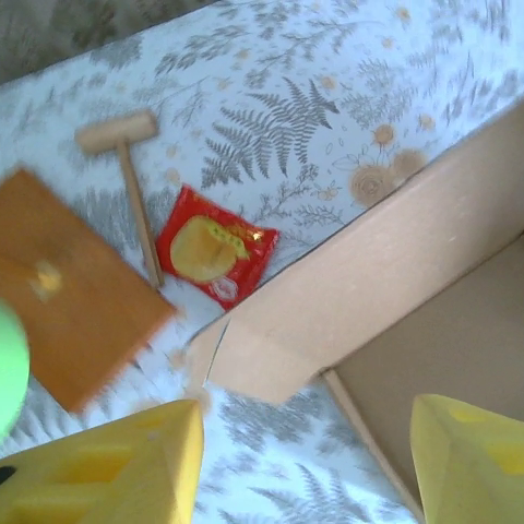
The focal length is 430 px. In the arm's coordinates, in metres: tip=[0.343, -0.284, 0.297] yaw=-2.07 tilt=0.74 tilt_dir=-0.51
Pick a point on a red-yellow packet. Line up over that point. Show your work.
Red-yellow packet: pixel (214, 246)
Going straight down, the gripper lands at: (304, 397)
Error right in the picture ≈ -0.078 m
Error up in the picture ≈ 0.131 m
Picture right, in the arm's axes = (cos(yaw), sin(yaw)) = (cos(-2.07), sin(-2.07)) = (-0.479, -0.878)
Picture up, in the arm's axes = (-sin(yaw), cos(yaw)) = (0.878, -0.479)
Move = error right * picture right + error up * picture up = -0.078 * (-0.479, -0.878) + 0.131 * (0.878, -0.479) = (0.152, 0.006) m
New position = tip + move = (0.343, -0.284) + (0.152, 0.006) = (0.495, -0.278) m
Length of the move = sqrt(0.152^2 + 0.006^2) = 0.152 m
Lined up before moving (within 0.02 m)? 0.152 >= 0.02, so no
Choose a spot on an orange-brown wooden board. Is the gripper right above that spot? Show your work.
Orange-brown wooden board: pixel (50, 296)
Going straight down, the gripper lands at: (304, 397)
Error right in the picture ≈ -0.221 m
Error up in the picture ≈ 0.087 m
Picture right, in the arm's axes = (cos(yaw), sin(yaw)) = (cos(-2.07), sin(-2.07)) = (-0.479, -0.878)
Picture up, in the arm's axes = (-sin(yaw), cos(yaw)) = (0.878, -0.479)
Move = error right * picture right + error up * picture up = -0.221 * (-0.479, -0.878) + 0.087 * (0.878, -0.479) = (0.182, 0.152) m
New position = tip + move = (0.343, -0.284) + (0.182, 0.152) = (0.525, -0.132) m
Length of the move = sqrt(0.182^2 + 0.152^2) = 0.237 m
Lined up (within 0.02 m)? 0.237 >= 0.02, so no
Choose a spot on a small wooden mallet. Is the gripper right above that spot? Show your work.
Small wooden mallet: pixel (127, 164)
Going straight down, the gripper lands at: (304, 397)
Error right in the picture ≈ -0.163 m
Error up in the picture ≈ 0.211 m
Picture right, in the arm's axes = (cos(yaw), sin(yaw)) = (cos(-2.07), sin(-2.07)) = (-0.479, -0.878)
Picture up, in the arm's axes = (-sin(yaw), cos(yaw)) = (0.878, -0.479)
Move = error right * picture right + error up * picture up = -0.163 * (-0.479, -0.878) + 0.211 * (0.878, -0.479) = (0.263, 0.042) m
New position = tip + move = (0.343, -0.284) + (0.263, 0.042) = (0.606, -0.242) m
Length of the move = sqrt(0.263^2 + 0.042^2) = 0.266 m
Lined up (within 0.02 m)? 0.266 >= 0.02, so no
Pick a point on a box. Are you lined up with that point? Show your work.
Box: pixel (492, 329)
Going straight down, the gripper lands at: (304, 397)
Error right in the picture ≈ 0.159 m
Error up in the picture ≈ 0.053 m
Picture right, in the arm's axes = (cos(yaw), sin(yaw)) = (cos(-2.07), sin(-2.07)) = (-0.479, -0.878)
Picture up, in the arm's axes = (-sin(yaw), cos(yaw)) = (0.878, -0.479)
Move = error right * picture right + error up * picture up = 0.159 * (-0.479, -0.878) + 0.053 * (0.878, -0.479) = (-0.030, -0.165) m
New position = tip + move = (0.343, -0.284) + (-0.030, -0.165) = (0.313, -0.449) m
Length of the move = sqrt((-0.030)^2 + (-0.165)^2) = 0.168 m
Lined up (within 0.02 m)? 0.168 >= 0.02, so no
